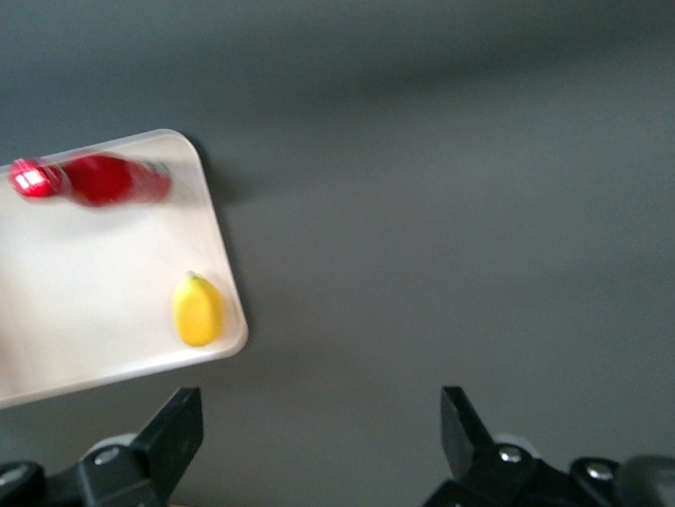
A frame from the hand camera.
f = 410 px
> Could you estimate how far the spot at x=317, y=117 is from the camera?
a: 420.9 centimetres
b: 95.7 centimetres
c: 45.7 centimetres
d: 200.7 centimetres
c
> Depth reading at the spot at x=211, y=433?
a: 79.0 centimetres
b: 51.1 centimetres
b
> Is distance camera to the spot at x=399, y=452 smaller than 20 centimetres?
a: Yes
b: No
b
> Quick one: the spot at x=120, y=486 or the spot at x=218, y=431, which is farther out from the camera?
a: the spot at x=120, y=486
b: the spot at x=218, y=431
b
> Let me know the depth of the spot at x=534, y=245.
a: 23.6 centimetres
b: 48.5 centimetres
c: 11.5 centimetres
b
> How far is the spot at x=504, y=219 from me, looking through this camera?
a: 48.0 centimetres
b: 25.8 centimetres
c: 13.8 centimetres
d: 7.4 centimetres
a
> Using depth, how far is the spot at x=120, y=486 from the spot at x=317, y=117?
a: 21.4 centimetres
b: 42.4 centimetres
b
